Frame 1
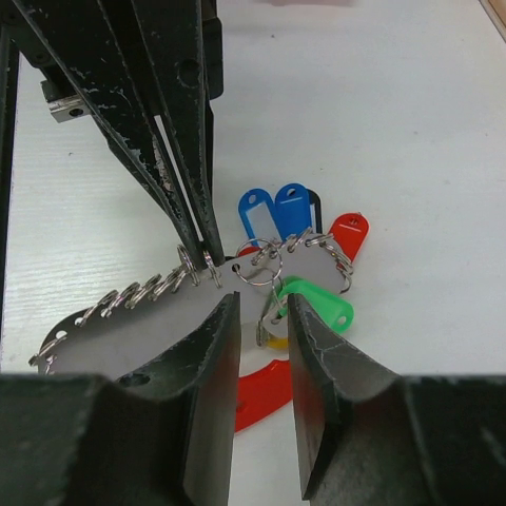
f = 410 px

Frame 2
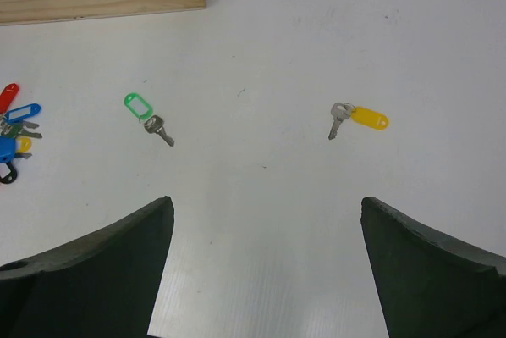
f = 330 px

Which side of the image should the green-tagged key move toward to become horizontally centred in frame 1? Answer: left
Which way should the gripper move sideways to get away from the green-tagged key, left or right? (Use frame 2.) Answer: right
